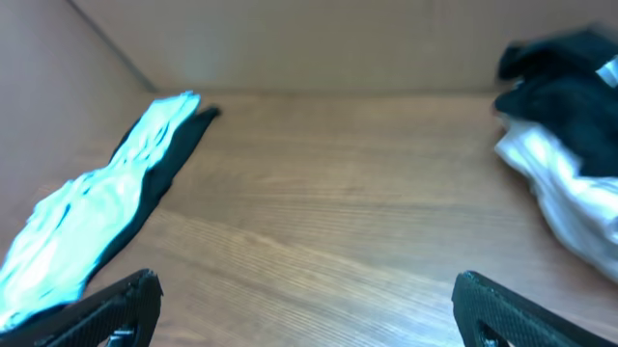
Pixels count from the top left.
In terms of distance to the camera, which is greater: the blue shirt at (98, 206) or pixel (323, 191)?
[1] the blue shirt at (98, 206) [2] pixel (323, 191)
1
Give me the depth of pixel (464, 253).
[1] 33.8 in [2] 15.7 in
2
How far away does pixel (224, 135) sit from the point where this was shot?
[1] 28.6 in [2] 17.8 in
1
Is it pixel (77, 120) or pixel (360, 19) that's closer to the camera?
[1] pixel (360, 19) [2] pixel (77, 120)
1
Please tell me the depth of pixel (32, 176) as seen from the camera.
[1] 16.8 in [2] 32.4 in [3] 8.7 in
2
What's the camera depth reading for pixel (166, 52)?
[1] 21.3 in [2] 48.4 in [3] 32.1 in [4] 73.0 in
3
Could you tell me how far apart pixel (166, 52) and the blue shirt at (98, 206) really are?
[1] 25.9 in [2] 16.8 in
2
